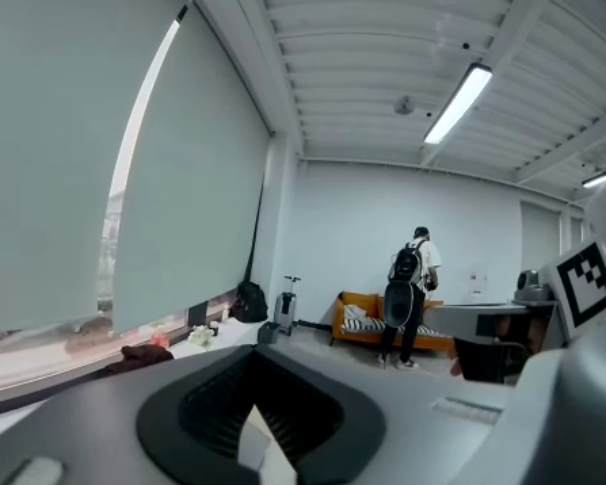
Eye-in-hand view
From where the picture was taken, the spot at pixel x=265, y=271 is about 2.225 metres away.
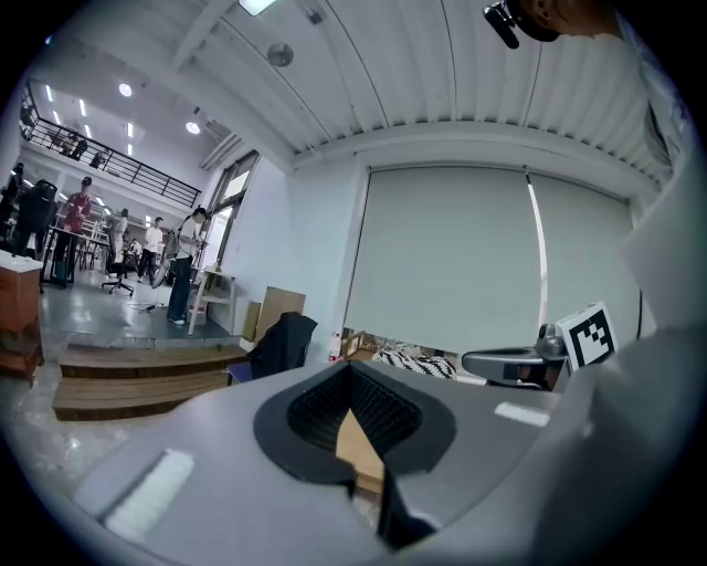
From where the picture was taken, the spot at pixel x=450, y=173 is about 1.381 metres away.
